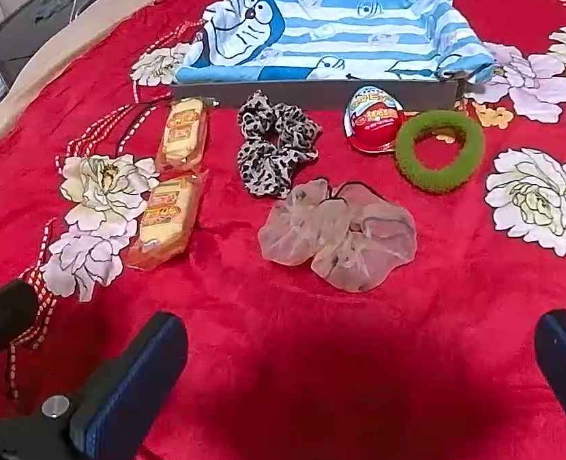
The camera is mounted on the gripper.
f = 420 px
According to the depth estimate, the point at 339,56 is 458 mm from the camera.
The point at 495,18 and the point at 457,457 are 539 mm apart.
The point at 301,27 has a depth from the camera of 523 mm.
